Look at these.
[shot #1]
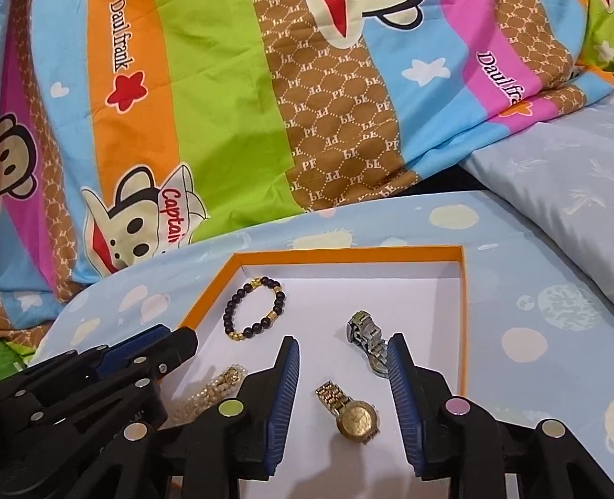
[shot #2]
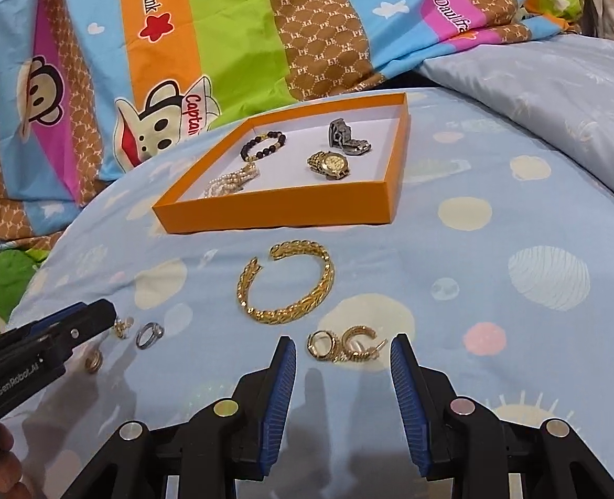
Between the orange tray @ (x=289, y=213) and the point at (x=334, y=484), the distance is 17.0 cm.
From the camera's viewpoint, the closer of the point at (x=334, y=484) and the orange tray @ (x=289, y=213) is the point at (x=334, y=484).
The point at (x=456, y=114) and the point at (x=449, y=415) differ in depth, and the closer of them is the point at (x=449, y=415).
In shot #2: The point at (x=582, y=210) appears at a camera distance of 15.9 cm.
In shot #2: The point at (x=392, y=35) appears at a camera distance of 45.0 cm.
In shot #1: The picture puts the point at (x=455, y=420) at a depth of 6.5 cm.
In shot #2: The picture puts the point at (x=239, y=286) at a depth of 19.5 cm.
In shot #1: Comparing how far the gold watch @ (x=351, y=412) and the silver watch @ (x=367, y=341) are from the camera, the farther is the silver watch.
